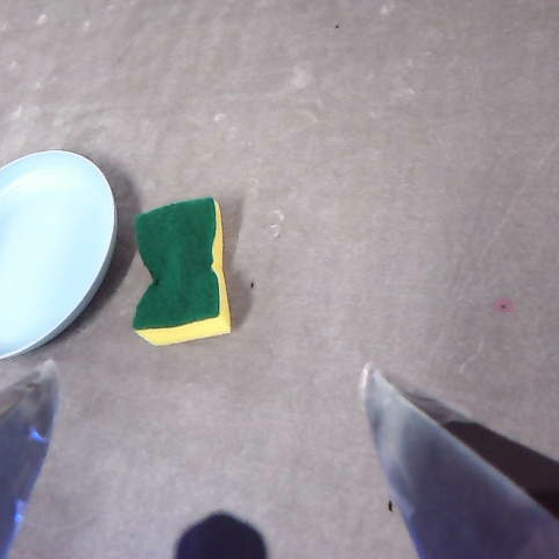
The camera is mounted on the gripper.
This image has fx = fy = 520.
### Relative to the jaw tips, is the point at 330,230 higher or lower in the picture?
The point at 330,230 is higher in the picture.

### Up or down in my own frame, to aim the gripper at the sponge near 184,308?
For pointing at the sponge near 184,308, the required vertical shift in gripper coordinates is down.

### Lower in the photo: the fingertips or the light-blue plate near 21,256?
The fingertips are lower in the photo.

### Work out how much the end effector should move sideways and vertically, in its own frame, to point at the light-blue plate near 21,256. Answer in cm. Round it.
Move 17 cm to the left and 8 cm down.

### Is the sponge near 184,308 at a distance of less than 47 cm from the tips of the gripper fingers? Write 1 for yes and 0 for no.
1

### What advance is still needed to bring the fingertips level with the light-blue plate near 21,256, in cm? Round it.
34 cm.

